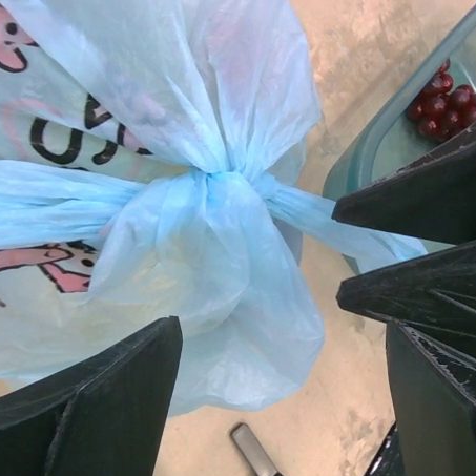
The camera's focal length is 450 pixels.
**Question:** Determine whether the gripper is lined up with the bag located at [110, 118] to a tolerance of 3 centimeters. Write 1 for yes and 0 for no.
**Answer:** 0

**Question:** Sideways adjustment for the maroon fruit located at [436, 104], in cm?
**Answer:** right 14.0 centimeters

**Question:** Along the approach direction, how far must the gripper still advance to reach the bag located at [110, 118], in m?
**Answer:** 0.093 meters

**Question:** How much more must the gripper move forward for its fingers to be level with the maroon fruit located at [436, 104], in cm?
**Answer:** 33.1 centimeters

